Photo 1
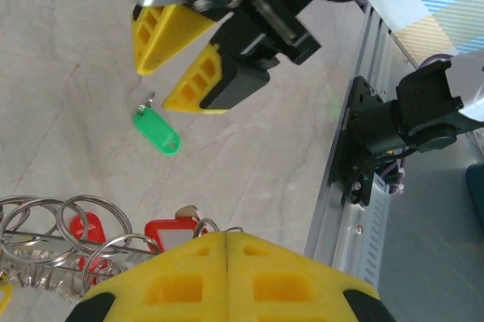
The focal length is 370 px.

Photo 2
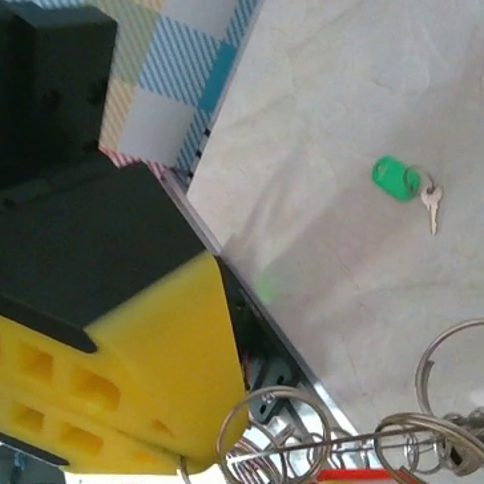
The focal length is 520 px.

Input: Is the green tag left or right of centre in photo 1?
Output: left
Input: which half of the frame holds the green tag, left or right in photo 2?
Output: right
